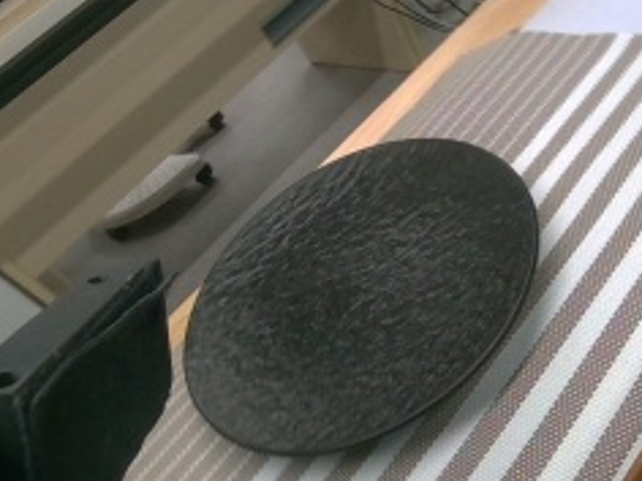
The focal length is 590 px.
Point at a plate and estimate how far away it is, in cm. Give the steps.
Location: (363, 292)
Opposite edges: (199, 411), (520, 182)
Size in the image = sqrt((520 - 199)**2 + (411 - 182)**2) = 394 px
Actual size ~ 20.0 cm
Distance = focal length * actual size / size in the image = 590 * 20.0 / 394 = 29.9 cm
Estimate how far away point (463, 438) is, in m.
0.247
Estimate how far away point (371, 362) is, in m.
0.285
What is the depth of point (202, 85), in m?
1.378
